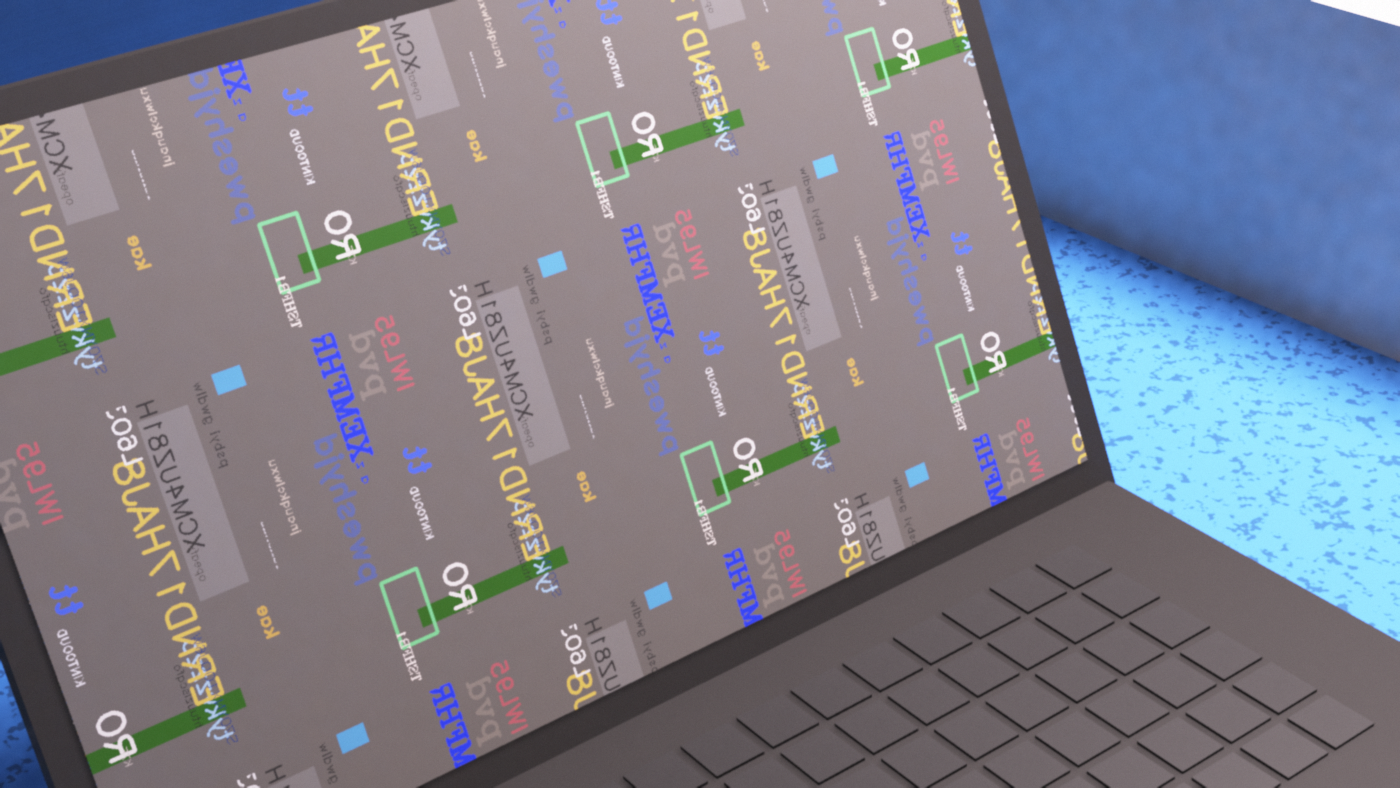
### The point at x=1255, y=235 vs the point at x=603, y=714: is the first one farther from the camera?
Yes

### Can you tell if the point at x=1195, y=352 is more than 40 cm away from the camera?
Yes

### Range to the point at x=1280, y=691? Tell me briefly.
The camera sees the point at x=1280, y=691 at a depth of 58.6 cm.

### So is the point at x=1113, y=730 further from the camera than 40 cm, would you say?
Yes

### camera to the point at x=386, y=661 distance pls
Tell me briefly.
The camera is separated from the point at x=386, y=661 by 54.9 cm.

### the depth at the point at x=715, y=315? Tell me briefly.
From the viewpoint of this photo, the point at x=715, y=315 is 60.5 cm away.

